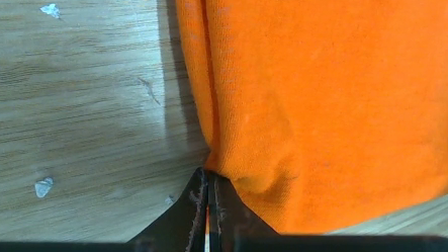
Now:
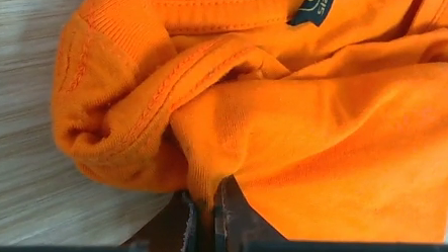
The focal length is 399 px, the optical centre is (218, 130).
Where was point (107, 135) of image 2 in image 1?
out of view
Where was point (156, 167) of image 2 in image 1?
moved
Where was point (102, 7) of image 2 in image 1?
out of view
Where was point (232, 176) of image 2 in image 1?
moved
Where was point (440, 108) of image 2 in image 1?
out of view
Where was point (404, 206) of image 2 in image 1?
out of view
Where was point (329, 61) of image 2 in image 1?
out of view
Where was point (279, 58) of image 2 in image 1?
out of view
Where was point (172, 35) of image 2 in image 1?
out of view
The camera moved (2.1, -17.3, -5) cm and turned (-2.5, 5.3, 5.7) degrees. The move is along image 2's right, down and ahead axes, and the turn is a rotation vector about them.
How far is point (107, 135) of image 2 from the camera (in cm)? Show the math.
Match in image 1: out of view, so can't triangulate
Depth ≈ 11.2 cm
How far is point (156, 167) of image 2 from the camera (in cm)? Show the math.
Match in image 1: it moved, so can't triangulate
Depth ≈ 12.2 cm
